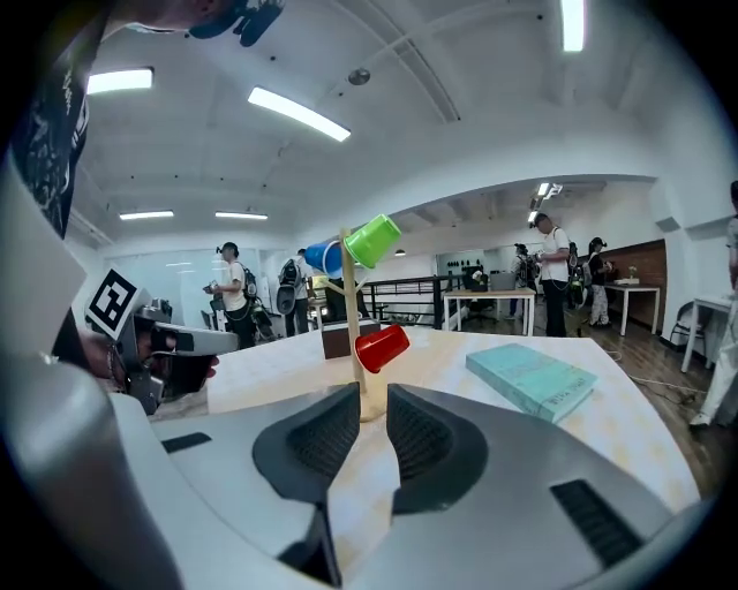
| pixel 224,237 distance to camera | 4.18 m |
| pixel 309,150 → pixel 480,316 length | 5.12 m |
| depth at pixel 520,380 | 0.25 m |
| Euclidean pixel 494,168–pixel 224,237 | 6.69 m |
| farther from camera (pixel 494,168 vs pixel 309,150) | pixel 309,150 |
